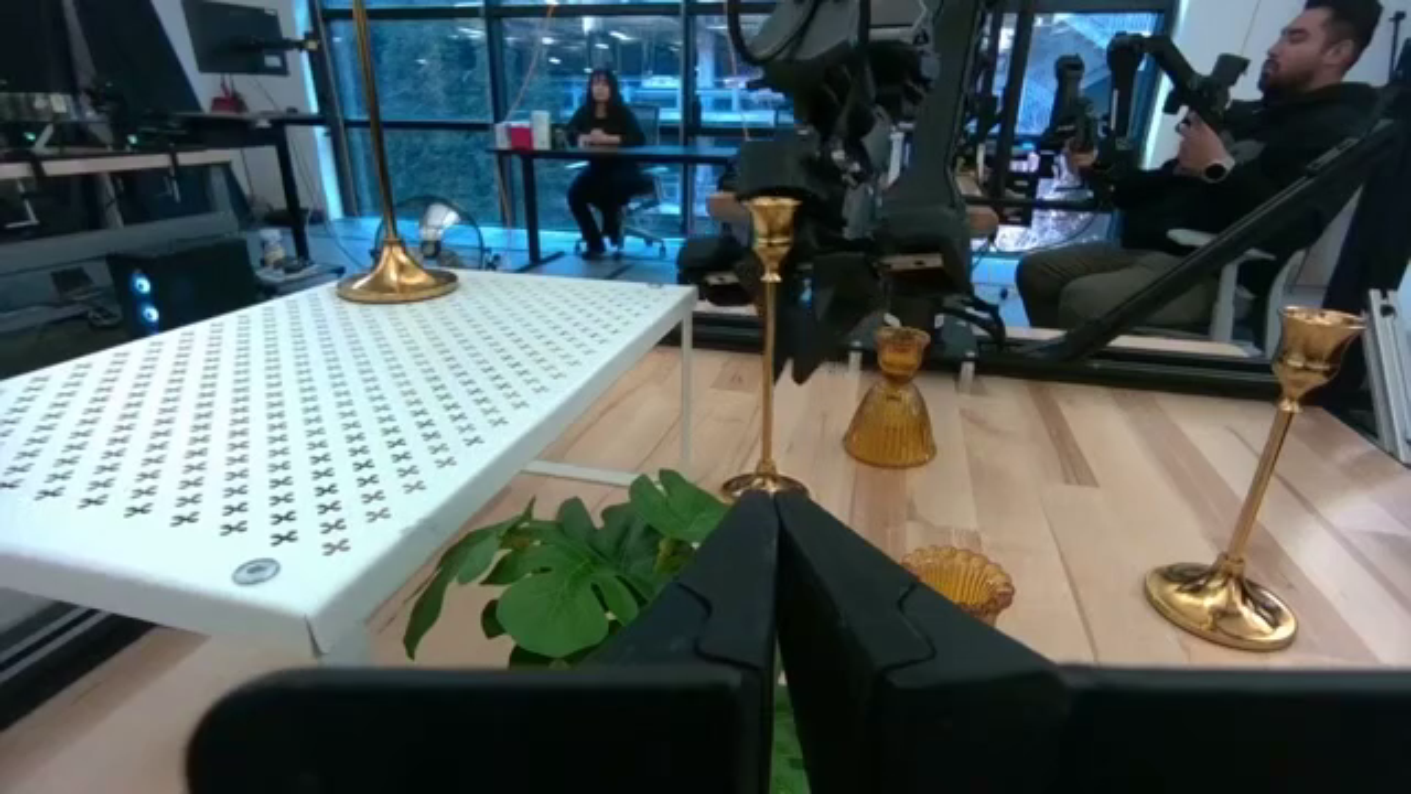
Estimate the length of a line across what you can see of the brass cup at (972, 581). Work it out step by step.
True size ≈ 3.5 cm
Edges: (924, 547), (1007, 606)
Size in pixels = √((1007 - 924)² + (606 - 547)²) = 102 px
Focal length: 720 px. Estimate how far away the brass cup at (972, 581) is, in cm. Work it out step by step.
Distance = focal length · true size / size in pixels = 720 · 3.5 / 102 = 24.7 cm
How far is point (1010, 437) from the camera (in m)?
0.58
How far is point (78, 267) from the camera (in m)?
2.67
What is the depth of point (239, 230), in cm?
315.0
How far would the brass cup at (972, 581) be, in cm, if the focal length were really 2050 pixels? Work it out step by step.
Distance = focal length · true size / size in pixels = 2050 · 3.5 / 102 = 70.3 cm
